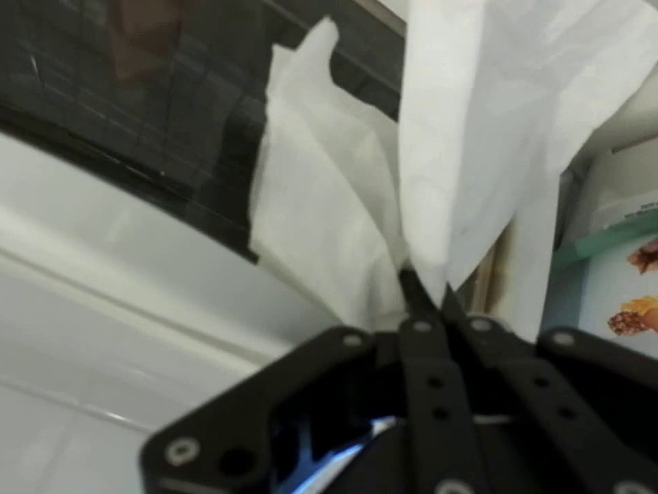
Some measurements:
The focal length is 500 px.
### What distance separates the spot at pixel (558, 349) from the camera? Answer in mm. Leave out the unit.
116

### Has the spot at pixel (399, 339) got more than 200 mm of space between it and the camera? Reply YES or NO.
NO

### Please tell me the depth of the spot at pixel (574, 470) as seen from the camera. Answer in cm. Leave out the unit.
7

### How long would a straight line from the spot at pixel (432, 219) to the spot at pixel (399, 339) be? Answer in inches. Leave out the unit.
2

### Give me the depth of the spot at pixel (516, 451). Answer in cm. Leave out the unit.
9

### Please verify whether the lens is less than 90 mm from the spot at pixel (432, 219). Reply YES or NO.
NO

